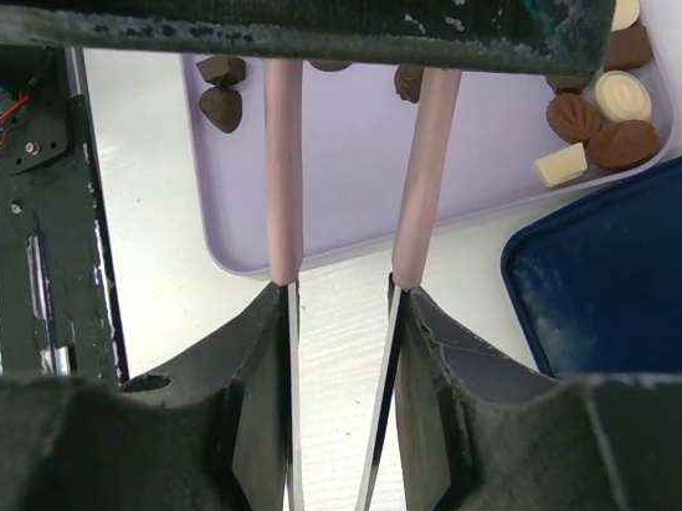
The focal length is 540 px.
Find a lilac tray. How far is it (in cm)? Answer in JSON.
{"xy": [357, 115], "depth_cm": 36.8}
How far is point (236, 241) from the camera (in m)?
0.384
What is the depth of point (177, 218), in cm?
40.8
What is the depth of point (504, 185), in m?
0.328
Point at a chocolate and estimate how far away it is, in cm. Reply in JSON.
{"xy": [573, 118], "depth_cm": 30.6}
